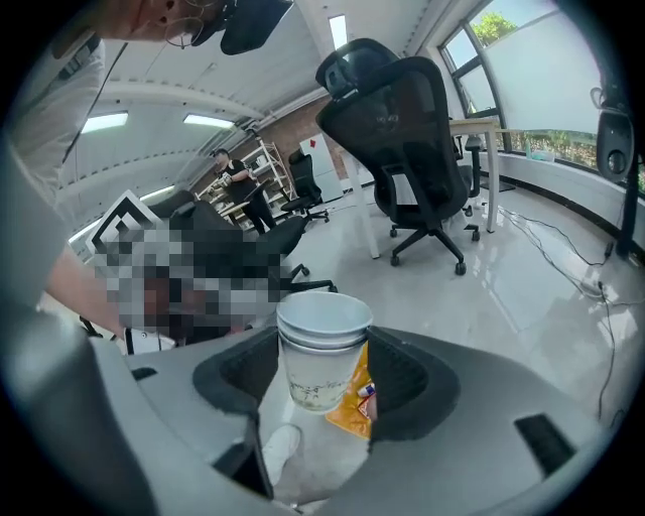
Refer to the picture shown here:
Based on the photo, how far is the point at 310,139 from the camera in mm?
2719

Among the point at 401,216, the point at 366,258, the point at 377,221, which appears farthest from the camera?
the point at 377,221

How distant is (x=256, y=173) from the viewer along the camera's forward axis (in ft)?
11.19

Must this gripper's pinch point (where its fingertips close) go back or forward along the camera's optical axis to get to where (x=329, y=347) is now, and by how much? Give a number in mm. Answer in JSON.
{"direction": "back", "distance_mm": 24}

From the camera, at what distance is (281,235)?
704 mm

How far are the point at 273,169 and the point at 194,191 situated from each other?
137.01 inches

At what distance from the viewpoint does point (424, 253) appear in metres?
0.89

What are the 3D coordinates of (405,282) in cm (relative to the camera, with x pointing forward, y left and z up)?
(76.4, -44.9, -15.2)

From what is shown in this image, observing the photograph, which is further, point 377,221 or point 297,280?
point 377,221

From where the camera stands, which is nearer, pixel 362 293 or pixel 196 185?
pixel 362 293

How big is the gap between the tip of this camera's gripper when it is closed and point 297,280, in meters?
1.08

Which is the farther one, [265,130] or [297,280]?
[265,130]

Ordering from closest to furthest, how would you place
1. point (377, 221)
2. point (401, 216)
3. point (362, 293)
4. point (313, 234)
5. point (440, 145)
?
point (440, 145) < point (401, 216) < point (362, 293) < point (377, 221) < point (313, 234)

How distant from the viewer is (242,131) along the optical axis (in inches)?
112.07

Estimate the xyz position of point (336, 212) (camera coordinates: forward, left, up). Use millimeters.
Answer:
(2474, -214, 712)

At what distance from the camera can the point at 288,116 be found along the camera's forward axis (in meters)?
2.86

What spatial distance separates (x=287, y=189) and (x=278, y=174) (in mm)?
460

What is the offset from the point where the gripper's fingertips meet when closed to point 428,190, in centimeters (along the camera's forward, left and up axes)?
(43.9, -45.8, 32.6)

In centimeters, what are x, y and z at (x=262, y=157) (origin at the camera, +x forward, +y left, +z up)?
(310.5, 143.5, 230.0)

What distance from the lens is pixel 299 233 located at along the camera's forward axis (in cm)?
76.7

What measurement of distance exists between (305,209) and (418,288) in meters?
1.93

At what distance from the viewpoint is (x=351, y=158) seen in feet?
2.42

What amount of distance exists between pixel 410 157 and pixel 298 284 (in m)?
0.83

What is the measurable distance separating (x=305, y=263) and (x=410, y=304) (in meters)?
0.94

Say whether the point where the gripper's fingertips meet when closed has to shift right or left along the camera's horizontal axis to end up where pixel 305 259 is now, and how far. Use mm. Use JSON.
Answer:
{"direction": "left", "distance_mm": 158}

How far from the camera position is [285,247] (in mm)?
644

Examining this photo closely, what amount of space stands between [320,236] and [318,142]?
231.8cm
